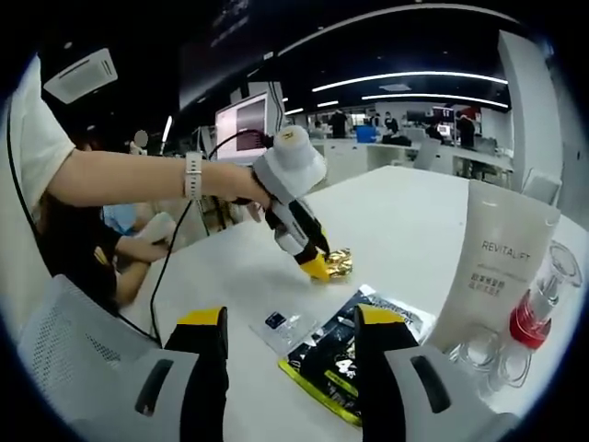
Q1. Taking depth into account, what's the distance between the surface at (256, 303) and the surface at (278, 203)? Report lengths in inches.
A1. about 5.8 inches

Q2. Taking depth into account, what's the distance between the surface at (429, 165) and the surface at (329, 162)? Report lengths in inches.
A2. about 63.1 inches

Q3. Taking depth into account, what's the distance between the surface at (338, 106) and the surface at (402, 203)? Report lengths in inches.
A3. about 215.3 inches

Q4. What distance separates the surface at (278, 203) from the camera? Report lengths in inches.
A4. about 8.9 inches

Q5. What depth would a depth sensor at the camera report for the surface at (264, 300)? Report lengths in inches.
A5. about 10.4 inches

